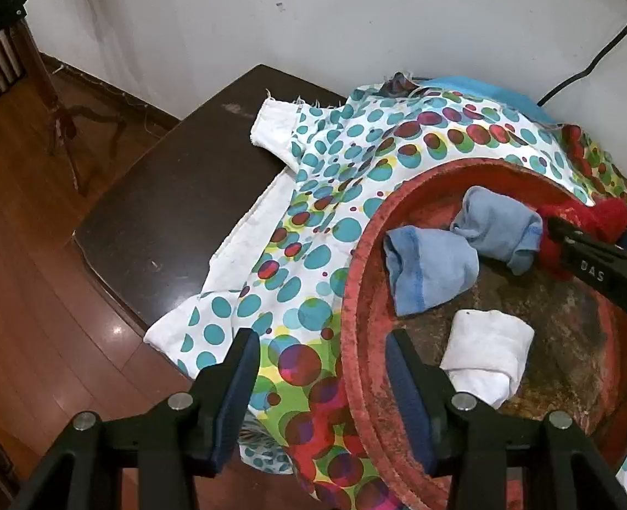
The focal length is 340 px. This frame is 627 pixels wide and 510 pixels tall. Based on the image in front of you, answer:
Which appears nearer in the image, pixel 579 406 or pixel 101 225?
pixel 579 406

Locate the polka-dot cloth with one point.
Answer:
(328, 208)

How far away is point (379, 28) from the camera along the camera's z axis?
42.4 cm

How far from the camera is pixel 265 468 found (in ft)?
2.18

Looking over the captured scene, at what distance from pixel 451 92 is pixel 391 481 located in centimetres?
40.5

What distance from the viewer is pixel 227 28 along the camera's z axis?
1.917 ft

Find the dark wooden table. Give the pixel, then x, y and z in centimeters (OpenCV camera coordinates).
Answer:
(185, 208), at (-18.1, -6.5, 44.8)

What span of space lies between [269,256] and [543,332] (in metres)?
0.27

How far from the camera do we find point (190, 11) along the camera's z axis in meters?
0.59

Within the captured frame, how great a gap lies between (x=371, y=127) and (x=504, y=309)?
0.892 feet

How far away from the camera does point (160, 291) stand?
393mm

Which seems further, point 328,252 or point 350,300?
point 328,252

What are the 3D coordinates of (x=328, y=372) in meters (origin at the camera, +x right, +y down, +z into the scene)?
(0.010, 0.083, 0.226)

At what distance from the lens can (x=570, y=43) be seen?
0.872ft

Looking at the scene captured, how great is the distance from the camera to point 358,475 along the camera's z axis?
194 millimetres

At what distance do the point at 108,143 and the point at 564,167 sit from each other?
1409 mm

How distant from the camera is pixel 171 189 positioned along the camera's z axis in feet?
1.51

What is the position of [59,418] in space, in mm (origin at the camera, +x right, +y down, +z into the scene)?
(-757, 491, 701)

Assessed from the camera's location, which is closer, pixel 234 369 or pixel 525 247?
pixel 234 369
